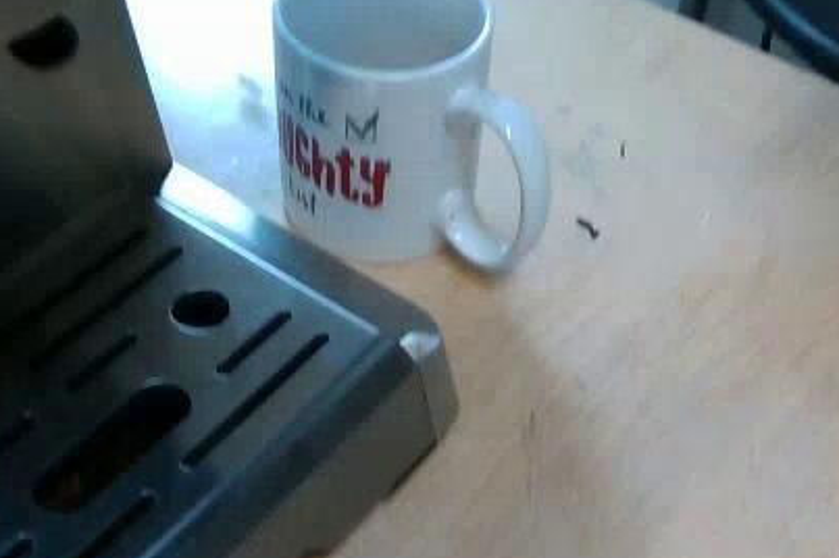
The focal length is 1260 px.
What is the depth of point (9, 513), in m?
0.354
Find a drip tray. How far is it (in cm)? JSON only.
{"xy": [202, 398], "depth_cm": 38.4}
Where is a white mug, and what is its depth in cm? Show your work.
Location: (384, 34)
Opposite edges: (280, 119), (521, 105)
Apparent span = √((521 - 280)² + (119 - 105)²) = 241 px
True span ≈ 9.0 cm
Depth = focal length · true span / apparent span = 1260 · 9.0 / 241 = 47.1 cm
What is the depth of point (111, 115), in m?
0.415
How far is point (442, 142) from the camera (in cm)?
46.4
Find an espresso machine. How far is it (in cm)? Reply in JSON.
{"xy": [82, 407], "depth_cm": 38.0}
